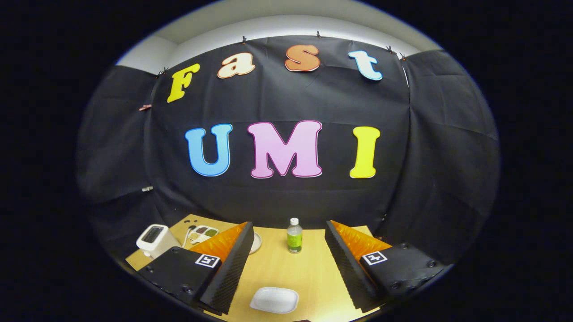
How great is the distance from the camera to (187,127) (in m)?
0.72

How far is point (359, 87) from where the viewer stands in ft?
2.03

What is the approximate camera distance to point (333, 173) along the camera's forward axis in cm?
70.9

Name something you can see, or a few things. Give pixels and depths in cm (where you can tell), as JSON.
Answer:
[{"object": "small white tray", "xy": [204, 232], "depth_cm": 63.3}, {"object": "wooden table", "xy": [308, 277]}, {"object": "white toaster", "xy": [155, 239]}, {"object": "small clear bottle", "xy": [294, 236]}, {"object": "white oblong dish", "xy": [275, 299]}]

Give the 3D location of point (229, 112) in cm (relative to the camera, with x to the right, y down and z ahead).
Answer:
(-32.5, -33.4, 68.6)

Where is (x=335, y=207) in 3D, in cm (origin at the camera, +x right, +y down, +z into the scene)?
(24.6, 25.5, 74.5)

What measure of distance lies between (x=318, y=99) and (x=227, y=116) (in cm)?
48.3

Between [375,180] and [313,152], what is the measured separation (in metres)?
0.39

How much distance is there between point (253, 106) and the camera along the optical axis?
0.67m

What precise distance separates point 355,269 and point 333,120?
0.71 meters

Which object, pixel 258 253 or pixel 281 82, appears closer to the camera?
pixel 258 253

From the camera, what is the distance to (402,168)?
2.247ft

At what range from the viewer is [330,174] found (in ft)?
2.33

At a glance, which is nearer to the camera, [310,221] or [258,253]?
[258,253]

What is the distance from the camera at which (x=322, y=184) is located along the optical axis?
28.49 inches

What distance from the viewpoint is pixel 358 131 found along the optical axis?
66.2 centimetres

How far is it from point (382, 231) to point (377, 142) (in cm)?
67.5
